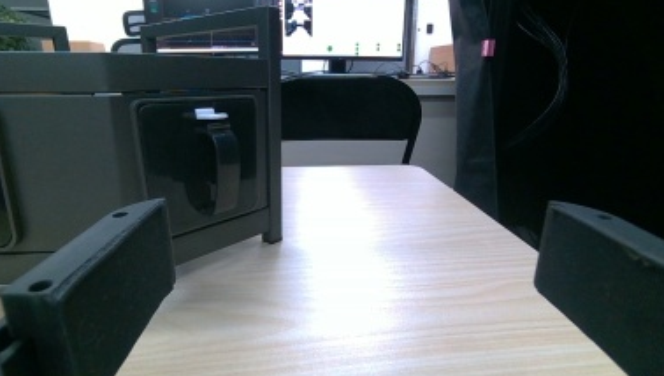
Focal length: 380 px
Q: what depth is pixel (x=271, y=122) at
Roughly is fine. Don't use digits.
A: eighteen centimetres
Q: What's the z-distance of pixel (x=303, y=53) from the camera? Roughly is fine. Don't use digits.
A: one hundred eighty-four centimetres
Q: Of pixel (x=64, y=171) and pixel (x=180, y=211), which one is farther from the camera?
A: pixel (x=180, y=211)
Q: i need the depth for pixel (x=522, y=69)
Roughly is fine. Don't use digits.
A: one hundred thirty-two centimetres
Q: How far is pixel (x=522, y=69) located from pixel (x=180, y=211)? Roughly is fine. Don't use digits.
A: one hundred forty-three centimetres
